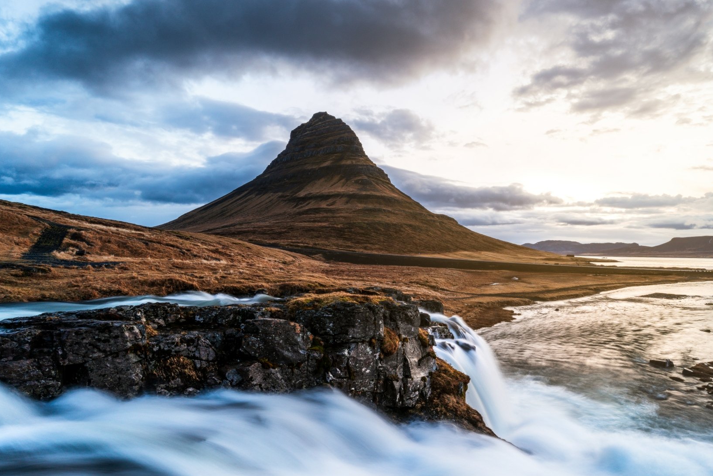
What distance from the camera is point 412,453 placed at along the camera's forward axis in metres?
10.1

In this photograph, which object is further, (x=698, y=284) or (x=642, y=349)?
(x=698, y=284)

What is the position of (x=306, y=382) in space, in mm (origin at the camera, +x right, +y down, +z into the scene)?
(-1459, 4347, 10702)

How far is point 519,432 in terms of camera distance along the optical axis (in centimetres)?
1327

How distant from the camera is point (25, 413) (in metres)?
8.49

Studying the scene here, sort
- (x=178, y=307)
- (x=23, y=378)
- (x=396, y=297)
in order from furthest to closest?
(x=396, y=297) > (x=178, y=307) > (x=23, y=378)

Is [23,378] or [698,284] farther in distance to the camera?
[698,284]

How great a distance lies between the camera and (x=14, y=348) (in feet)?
28.4

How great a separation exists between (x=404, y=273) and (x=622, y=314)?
3432 centimetres

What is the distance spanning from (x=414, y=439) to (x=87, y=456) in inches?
323

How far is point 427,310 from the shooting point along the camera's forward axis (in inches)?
1020

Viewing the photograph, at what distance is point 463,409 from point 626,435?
6222 millimetres

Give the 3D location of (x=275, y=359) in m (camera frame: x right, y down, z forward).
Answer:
(-2.38, 3.62, 10.66)

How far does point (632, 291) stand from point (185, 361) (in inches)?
2688

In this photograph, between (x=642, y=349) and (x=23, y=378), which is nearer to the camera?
(x=23, y=378)

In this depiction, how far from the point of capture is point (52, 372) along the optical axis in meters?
8.81

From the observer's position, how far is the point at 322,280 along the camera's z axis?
1248 inches

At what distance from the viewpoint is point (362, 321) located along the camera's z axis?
1123 centimetres

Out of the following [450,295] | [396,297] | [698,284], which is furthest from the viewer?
[698,284]

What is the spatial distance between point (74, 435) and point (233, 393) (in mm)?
3461

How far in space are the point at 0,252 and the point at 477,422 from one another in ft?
134

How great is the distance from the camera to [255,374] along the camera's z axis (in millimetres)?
10297

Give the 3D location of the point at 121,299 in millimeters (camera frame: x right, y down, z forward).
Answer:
(-12517, 3365, 19725)
